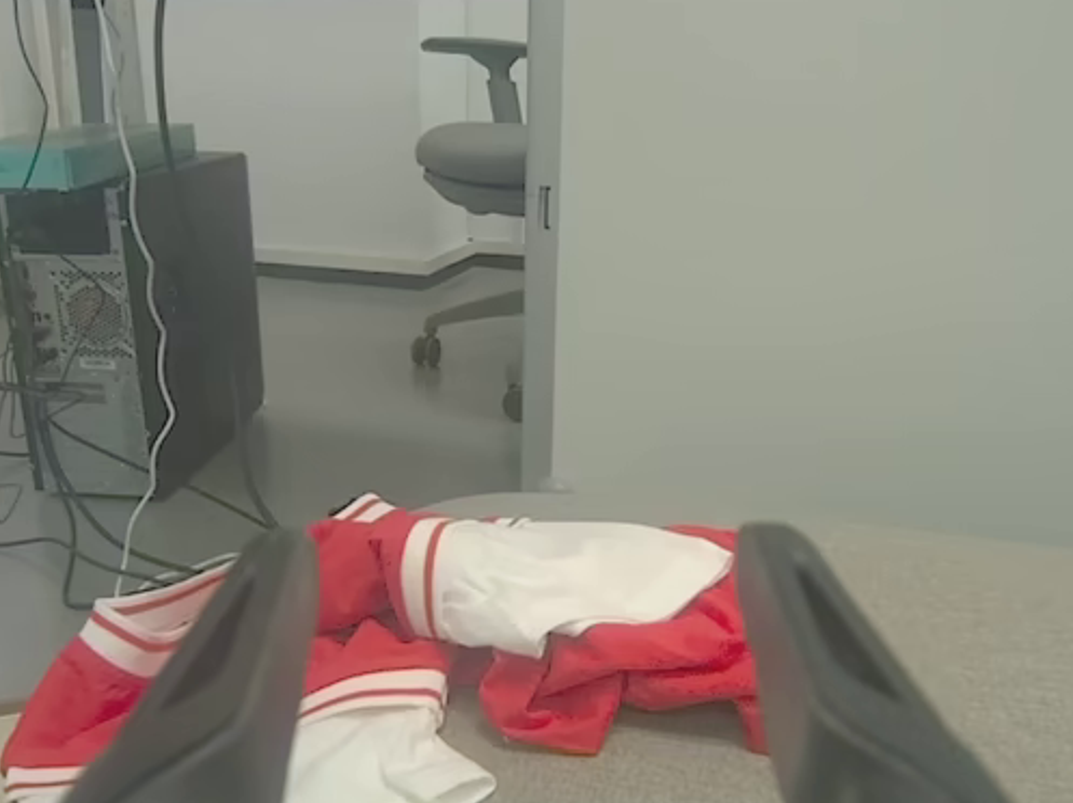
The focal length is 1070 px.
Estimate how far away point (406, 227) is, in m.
3.09
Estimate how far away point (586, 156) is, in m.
0.86
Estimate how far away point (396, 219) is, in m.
3.09
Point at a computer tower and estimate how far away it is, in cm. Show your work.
Position in the image: (70, 253)
Edge pixels: (117, 182), (164, 494)
Apparent size = √((164 − 117)² + (494 − 182)²) = 316 px
Physical size ≈ 45.0 cm
Distance = focal length × physical size ÷ apparent size = 1070 × 45.0 ÷ 316 = 152.4 cm
